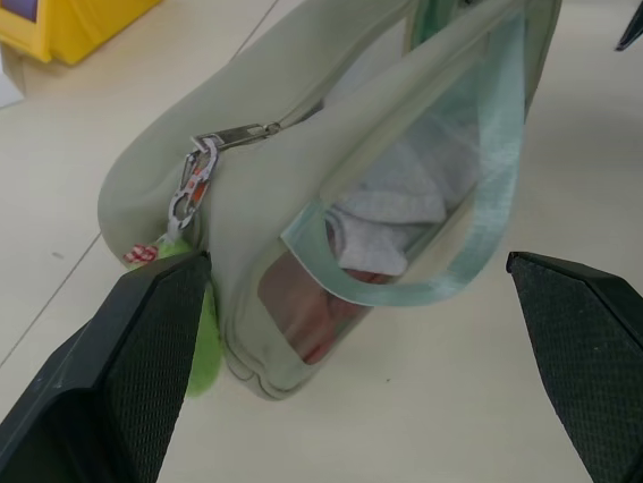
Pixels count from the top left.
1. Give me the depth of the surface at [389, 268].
~10.3 inches.
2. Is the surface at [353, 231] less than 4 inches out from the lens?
No.
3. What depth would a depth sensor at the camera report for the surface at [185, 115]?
~6.7 inches.
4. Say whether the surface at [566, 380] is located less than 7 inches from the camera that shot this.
Yes.
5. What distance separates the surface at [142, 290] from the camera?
~2.9 inches.
